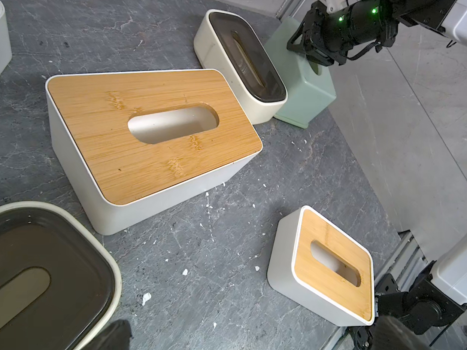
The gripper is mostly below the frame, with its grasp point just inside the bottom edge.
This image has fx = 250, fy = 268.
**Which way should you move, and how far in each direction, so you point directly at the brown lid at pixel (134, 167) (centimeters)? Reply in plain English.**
11.2 centimeters to the left and 0.3 centimeters up to line up with the brown lid at pixel (134, 167).

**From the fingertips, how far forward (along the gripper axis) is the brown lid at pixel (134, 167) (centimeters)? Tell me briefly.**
15.9 centimeters or so.

